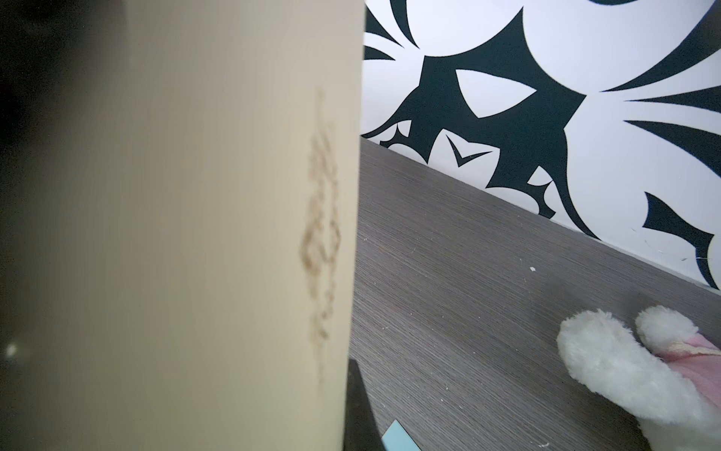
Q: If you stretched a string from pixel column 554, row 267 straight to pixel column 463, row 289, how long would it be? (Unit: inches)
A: 5.9in
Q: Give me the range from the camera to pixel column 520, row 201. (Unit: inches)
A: 18.6in
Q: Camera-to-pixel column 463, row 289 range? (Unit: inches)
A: 14.9in
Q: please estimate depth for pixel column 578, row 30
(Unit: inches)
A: 12.2in
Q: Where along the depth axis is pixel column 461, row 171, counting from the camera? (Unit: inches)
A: 20.1in
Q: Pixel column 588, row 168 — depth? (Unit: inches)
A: 15.1in
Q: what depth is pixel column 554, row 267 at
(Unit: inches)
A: 15.4in
